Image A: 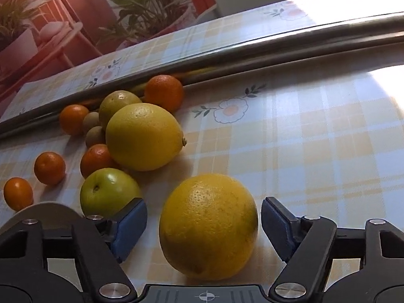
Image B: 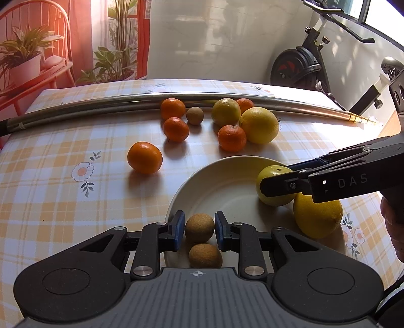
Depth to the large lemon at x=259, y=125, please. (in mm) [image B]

Seen from the camera, the large lemon at x=259, y=125 lies at a depth of 247 mm.

